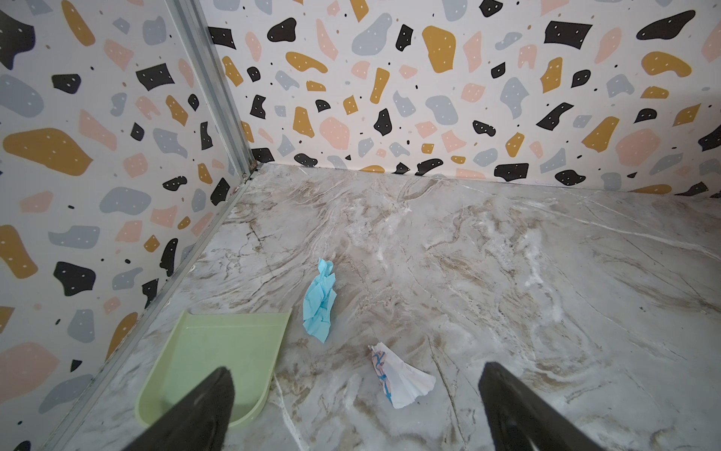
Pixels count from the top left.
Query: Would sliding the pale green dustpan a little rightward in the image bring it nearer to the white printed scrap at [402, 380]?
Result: Yes
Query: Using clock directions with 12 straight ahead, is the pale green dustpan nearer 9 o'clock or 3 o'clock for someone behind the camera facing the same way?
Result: 9 o'clock
